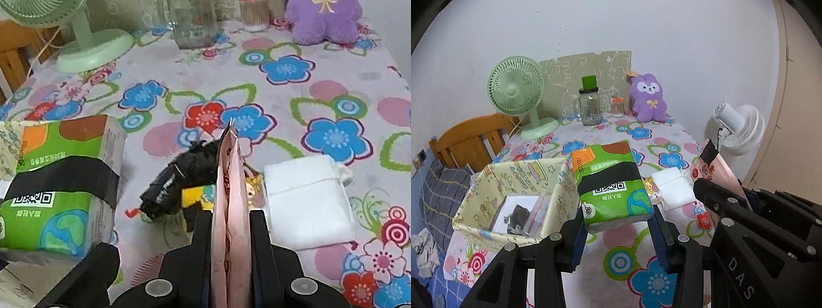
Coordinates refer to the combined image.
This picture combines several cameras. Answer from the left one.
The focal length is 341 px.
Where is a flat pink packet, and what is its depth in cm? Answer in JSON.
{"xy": [230, 254], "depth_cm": 8.9}
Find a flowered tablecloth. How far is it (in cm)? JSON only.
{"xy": [341, 139], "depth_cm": 37.2}
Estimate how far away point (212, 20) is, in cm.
59.5
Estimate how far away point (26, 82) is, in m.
0.625
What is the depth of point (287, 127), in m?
0.399
